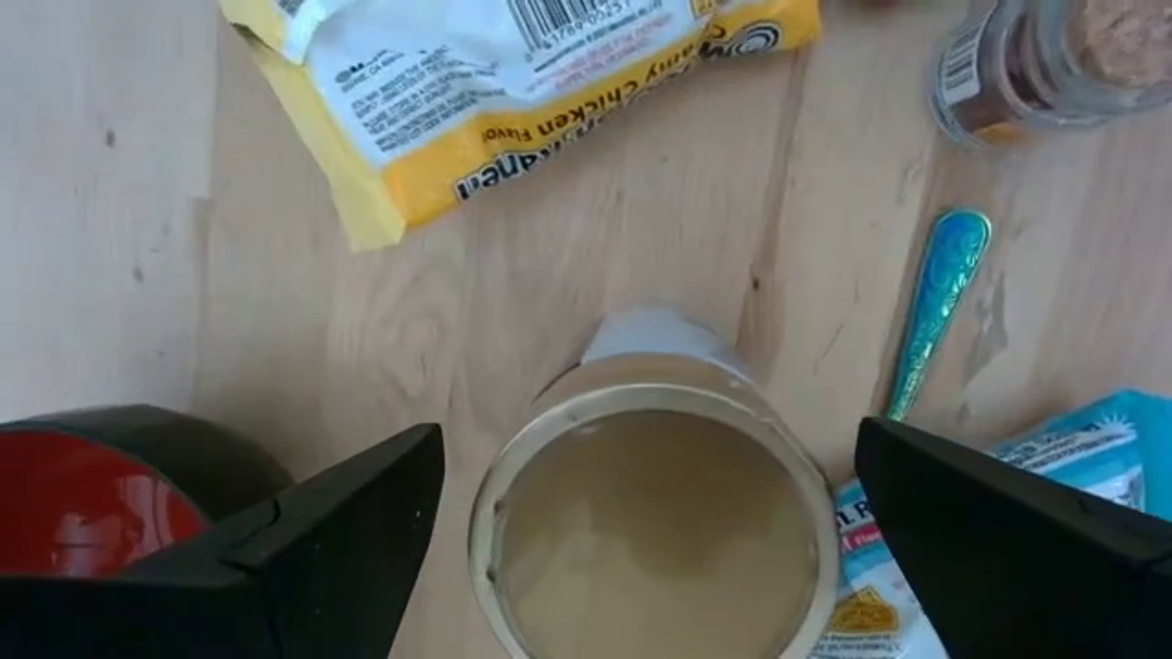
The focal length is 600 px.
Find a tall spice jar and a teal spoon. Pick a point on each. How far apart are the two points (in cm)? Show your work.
Tall spice jar: pixel (645, 504), depth ≈ 8.8 cm
Teal spoon: pixel (933, 301), depth ≈ 18.4 cm
Gap in the image plane ≈ 10.5 cm
Depth gap = 18.4 − 8.8 = 9.6 cm
Straight-line distance = √(gap in the image plane² + depth gap²) = √(10.5² + 9.6²) = 14.2 cm
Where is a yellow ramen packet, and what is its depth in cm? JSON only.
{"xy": [504, 92], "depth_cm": 14.7}
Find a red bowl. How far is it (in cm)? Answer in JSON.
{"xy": [92, 504], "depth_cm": 18.0}
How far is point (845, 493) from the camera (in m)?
0.184
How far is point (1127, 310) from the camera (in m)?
0.181
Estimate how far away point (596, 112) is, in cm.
15.5
